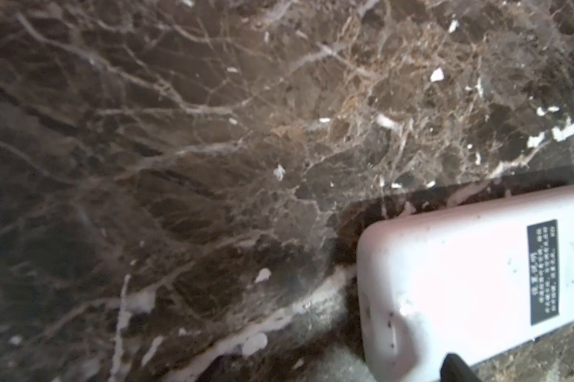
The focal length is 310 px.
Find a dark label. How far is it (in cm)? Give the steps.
Position in the image: (543, 231)
Opposite edges: (542, 223), (545, 319)
Size in the image = √((545 − 542)² + (319 − 223)²) = 96 px
Real size ≈ 3.6 cm
Depth = focal length × real size ÷ size in the image = 310 × 3.6 ÷ 96 = 11.6 cm
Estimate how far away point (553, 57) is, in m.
0.15
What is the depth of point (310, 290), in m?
0.11
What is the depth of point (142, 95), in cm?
8.6
